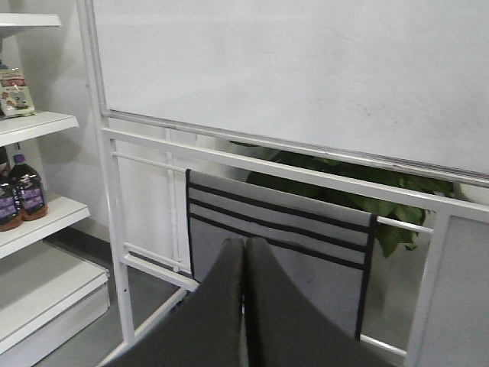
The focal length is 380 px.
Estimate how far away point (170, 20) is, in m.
0.716
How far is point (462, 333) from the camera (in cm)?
63.6
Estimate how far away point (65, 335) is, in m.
1.272
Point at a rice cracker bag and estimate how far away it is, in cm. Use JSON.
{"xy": [16, 102], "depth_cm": 116.4}
